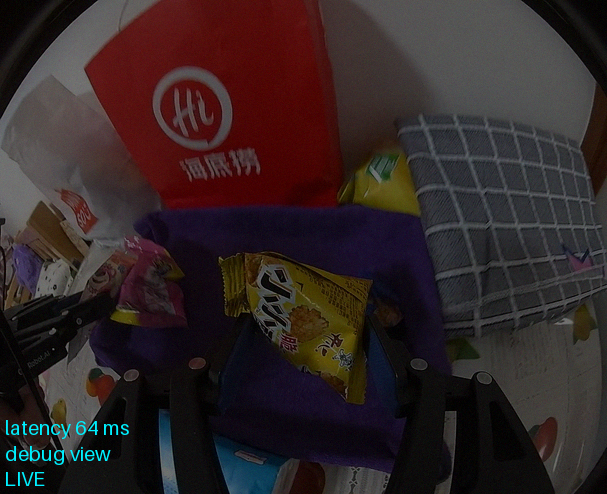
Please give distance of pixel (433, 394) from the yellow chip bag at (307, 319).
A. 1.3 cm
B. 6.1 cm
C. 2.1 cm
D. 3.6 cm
B. 6.1 cm
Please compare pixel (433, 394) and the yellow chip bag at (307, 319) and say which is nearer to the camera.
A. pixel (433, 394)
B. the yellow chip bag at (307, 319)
A. pixel (433, 394)
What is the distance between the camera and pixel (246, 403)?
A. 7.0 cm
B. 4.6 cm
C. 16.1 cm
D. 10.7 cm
C. 16.1 cm
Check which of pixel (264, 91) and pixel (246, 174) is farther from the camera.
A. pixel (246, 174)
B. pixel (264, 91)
A. pixel (246, 174)
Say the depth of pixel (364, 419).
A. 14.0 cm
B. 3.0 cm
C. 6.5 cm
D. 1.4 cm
A. 14.0 cm
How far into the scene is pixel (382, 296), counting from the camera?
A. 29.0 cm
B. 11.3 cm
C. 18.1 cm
C. 18.1 cm
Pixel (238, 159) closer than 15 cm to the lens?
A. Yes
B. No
B. No
